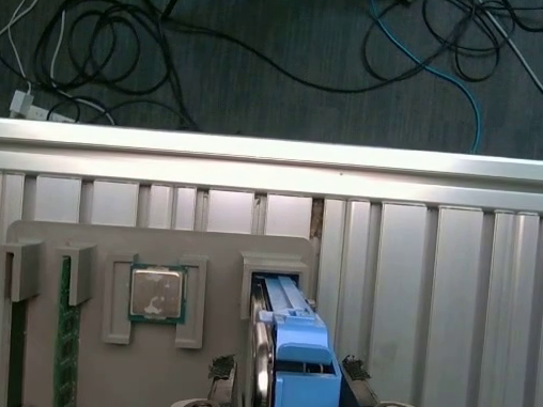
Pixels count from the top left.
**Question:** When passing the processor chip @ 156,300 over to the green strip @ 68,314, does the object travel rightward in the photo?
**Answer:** no

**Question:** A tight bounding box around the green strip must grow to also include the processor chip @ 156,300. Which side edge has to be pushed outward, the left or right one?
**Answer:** right

